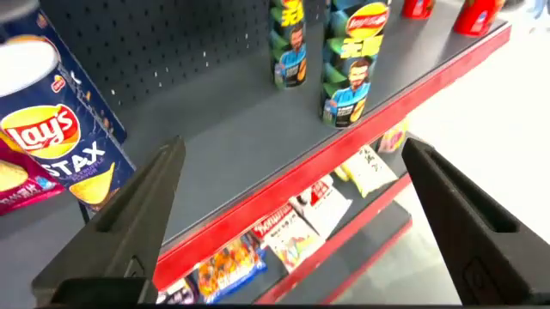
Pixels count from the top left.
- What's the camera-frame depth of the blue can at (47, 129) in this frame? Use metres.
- 0.221 metres
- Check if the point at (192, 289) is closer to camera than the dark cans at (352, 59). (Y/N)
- N
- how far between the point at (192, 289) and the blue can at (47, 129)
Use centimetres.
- 55.3 centimetres
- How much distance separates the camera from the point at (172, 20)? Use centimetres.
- 47.5 centimetres
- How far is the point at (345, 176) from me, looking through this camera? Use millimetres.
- 868 millimetres
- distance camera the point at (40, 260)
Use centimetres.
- 32.6 centimetres
